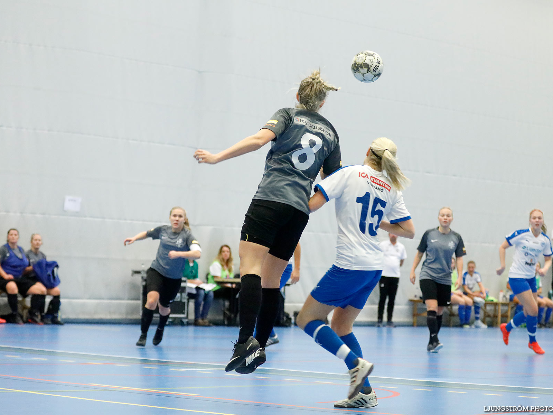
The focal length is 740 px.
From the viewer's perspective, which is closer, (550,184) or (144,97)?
(144,97)

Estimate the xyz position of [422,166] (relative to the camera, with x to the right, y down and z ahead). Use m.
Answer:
(3.47, -0.96, 17.63)

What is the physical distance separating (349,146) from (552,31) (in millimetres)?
7522

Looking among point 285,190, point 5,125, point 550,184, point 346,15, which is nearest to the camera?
point 285,190

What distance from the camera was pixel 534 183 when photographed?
19469mm

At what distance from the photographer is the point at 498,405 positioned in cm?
432

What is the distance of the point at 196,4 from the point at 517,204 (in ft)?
32.2

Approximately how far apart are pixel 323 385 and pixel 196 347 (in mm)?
3748

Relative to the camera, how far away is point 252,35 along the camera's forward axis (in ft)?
50.4

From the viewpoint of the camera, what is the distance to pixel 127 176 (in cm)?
1441

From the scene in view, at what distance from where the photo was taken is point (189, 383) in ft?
16.8

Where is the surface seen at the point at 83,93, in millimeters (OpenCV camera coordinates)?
(-3657, -2168, 14078)

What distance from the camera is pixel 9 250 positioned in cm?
1292

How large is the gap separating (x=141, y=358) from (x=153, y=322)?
7.60 m

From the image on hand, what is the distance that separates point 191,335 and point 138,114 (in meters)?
5.25

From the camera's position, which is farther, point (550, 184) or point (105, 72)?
point (550, 184)

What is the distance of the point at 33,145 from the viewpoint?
1370 centimetres

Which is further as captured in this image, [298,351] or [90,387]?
[298,351]

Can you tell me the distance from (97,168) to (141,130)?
1137 mm

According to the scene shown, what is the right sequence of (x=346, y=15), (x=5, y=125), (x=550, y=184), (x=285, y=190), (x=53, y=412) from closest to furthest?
1. (x=53, y=412)
2. (x=285, y=190)
3. (x=5, y=125)
4. (x=346, y=15)
5. (x=550, y=184)

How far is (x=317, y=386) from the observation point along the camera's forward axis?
5.27m

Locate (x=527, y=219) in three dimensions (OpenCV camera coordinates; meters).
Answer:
(6.57, 0.31, 19.42)

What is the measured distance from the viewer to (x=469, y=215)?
60.4 feet
